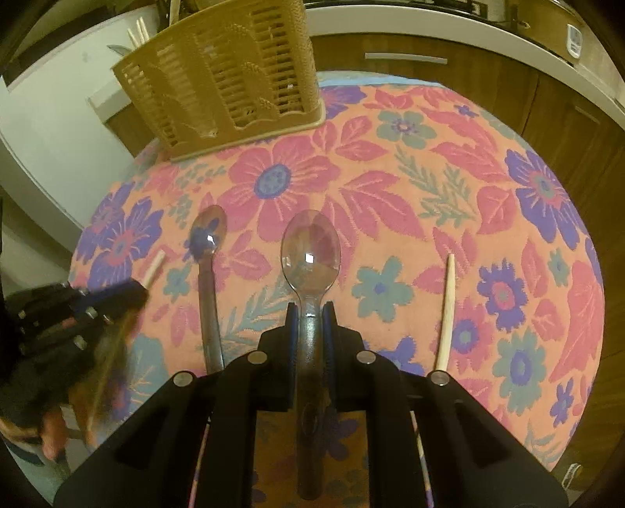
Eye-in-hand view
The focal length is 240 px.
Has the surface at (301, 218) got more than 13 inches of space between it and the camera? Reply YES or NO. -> NO
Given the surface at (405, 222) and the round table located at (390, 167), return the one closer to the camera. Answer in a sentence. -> Between the surface at (405, 222) and the round table located at (390, 167), the one that comes first in depth is the surface at (405, 222).
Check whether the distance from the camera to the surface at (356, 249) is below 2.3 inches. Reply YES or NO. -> NO
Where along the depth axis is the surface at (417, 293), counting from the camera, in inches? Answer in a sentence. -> In camera coordinates, the surface at (417, 293) has a depth of 4.9 inches.
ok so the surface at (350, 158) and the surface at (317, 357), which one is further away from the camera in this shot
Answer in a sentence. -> Of the surface at (350, 158) and the surface at (317, 357), the more distant from the viewpoint is the surface at (350, 158).
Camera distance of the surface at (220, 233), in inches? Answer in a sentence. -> Relative to the camera, the surface at (220, 233) sits at a depth of 6.6 inches.
